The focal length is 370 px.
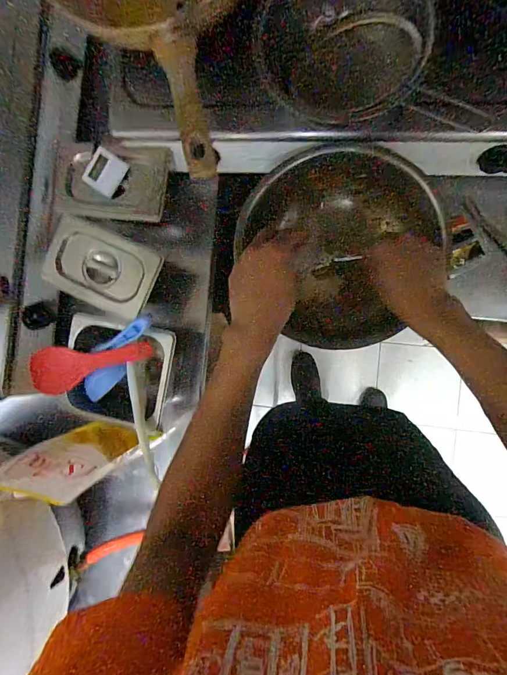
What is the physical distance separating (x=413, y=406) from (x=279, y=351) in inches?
20.34

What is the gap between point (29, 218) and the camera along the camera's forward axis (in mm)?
602

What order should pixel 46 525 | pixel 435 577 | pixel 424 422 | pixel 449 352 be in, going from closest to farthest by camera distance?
pixel 435 577, pixel 449 352, pixel 46 525, pixel 424 422

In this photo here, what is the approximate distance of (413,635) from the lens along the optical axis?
0.776ft

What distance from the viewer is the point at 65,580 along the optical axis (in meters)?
0.53

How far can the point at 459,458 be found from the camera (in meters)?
1.24

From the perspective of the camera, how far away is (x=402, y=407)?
1345mm

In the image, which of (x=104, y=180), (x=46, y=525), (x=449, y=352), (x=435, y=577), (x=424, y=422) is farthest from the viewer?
(x=424, y=422)

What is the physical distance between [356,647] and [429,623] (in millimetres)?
71

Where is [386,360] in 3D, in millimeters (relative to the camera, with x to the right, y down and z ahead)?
(481, 83, 1354)

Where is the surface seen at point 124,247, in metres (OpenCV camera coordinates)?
(-0.196, -0.137, 0.568)

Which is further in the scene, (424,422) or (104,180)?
(424,422)

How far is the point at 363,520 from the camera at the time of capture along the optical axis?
33.1 cm

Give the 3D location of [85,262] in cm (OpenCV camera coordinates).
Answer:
(-25.8, -11.6, 57.5)

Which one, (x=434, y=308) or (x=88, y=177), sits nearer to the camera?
(x=434, y=308)

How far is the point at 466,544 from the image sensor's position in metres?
0.32

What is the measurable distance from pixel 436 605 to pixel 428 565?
37 mm

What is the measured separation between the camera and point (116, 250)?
573mm

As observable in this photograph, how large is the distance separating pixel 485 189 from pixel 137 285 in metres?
0.55

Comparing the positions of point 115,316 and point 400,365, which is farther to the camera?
point 400,365

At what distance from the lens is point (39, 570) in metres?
0.50

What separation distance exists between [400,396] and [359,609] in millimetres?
1209

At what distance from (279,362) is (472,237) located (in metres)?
0.90
